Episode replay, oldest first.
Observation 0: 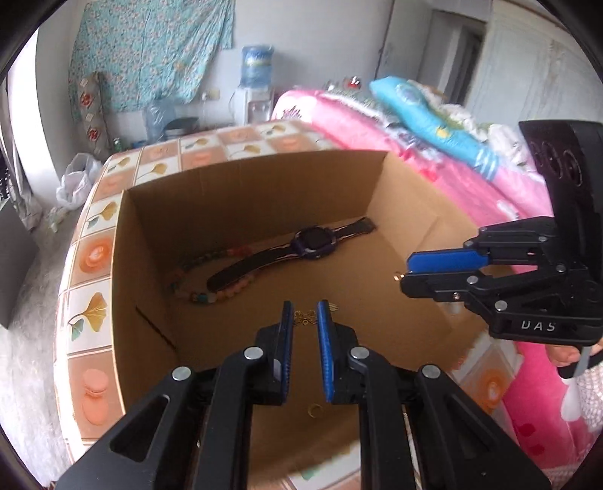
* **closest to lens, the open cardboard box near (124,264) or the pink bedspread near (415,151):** open cardboard box
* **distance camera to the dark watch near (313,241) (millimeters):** 274
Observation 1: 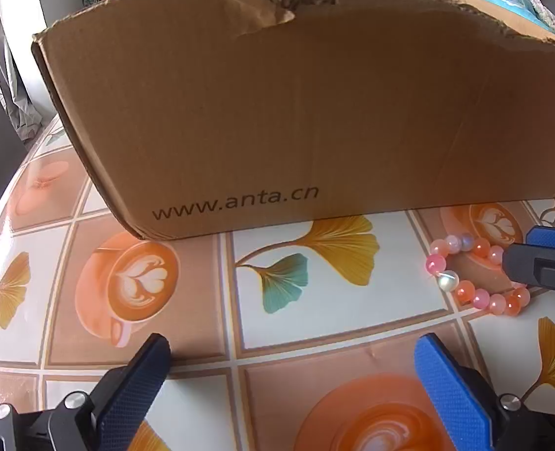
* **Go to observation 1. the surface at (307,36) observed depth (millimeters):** 79
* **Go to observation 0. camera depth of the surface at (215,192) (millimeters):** 208
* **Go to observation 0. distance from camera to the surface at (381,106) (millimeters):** 598
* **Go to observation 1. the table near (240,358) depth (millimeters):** 110
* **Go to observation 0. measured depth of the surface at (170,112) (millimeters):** 1322
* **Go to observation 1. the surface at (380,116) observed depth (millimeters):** 106
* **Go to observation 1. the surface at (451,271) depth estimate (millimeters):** 122
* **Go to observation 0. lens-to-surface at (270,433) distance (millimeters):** 149
